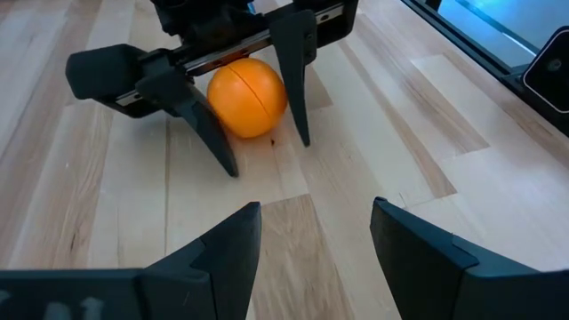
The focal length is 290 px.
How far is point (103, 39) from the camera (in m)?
0.33
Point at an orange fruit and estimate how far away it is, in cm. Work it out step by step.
Location: (247, 96)
Edge pixels: (223, 66), (273, 127)
Size in the image = √((273 − 223)² + (127 − 66)²) = 79 px
Real size ≈ 5.1 cm
Depth = focal length × real size ÷ size in the image = 290 × 5.1 ÷ 79 = 18.7 cm
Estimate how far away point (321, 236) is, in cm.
16.8
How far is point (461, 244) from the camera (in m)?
0.07
